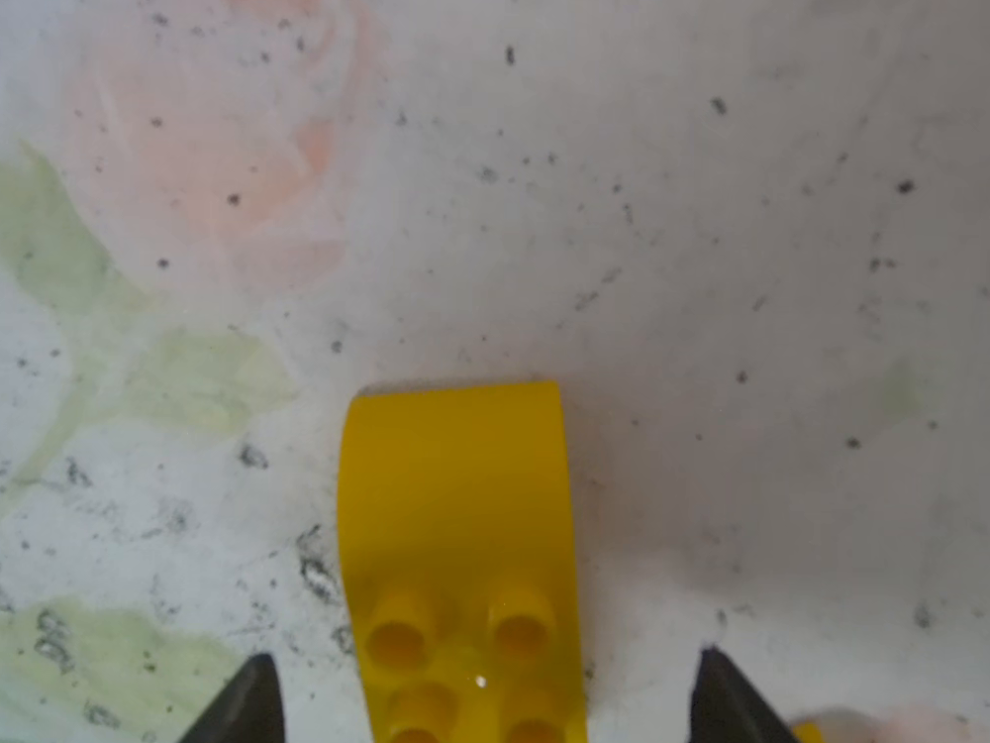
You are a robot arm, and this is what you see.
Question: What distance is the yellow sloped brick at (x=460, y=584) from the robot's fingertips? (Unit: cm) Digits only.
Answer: 1.4

